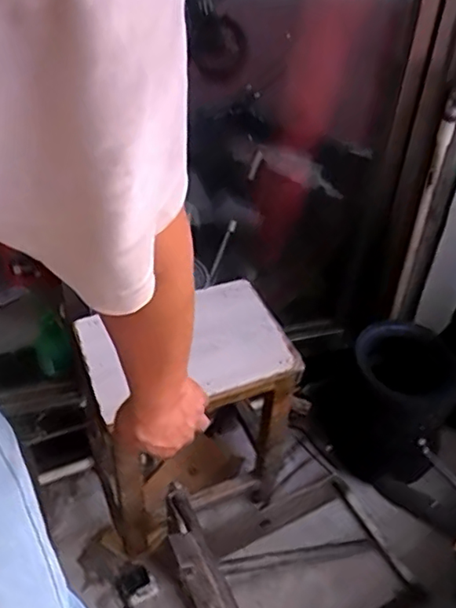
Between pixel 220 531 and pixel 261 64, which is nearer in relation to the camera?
pixel 220 531

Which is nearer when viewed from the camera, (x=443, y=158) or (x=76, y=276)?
(x=76, y=276)

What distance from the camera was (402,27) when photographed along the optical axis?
1026 mm

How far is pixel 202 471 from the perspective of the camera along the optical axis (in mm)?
1209

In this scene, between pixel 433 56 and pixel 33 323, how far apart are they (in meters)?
0.972

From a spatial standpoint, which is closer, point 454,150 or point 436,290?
point 454,150

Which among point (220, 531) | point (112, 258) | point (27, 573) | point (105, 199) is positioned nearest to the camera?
point (105, 199)

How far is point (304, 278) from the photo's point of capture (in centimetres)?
144.2

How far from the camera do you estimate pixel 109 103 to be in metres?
0.215

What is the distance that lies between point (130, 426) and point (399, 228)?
842mm

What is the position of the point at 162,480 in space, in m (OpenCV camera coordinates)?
(-0.134, 0.360, 1.212)

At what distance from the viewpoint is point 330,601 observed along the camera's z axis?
3.479 feet

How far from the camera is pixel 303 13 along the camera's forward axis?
5.159 feet

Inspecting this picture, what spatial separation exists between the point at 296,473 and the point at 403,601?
0.307m

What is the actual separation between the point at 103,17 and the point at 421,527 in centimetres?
113.1

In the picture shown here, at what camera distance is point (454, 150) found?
1.044 metres

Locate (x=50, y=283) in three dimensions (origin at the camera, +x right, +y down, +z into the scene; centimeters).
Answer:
(-38.8, -4.7, 126.5)

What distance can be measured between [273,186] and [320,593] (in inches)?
38.69

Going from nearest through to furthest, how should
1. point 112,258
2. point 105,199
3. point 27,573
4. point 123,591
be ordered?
point 105,199 < point 112,258 < point 27,573 < point 123,591

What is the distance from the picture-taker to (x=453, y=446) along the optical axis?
125.4 centimetres

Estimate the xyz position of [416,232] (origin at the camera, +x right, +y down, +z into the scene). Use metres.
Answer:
(0.390, -0.148, 1.181)

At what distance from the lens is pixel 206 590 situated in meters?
0.818

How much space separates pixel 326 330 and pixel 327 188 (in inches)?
25.67
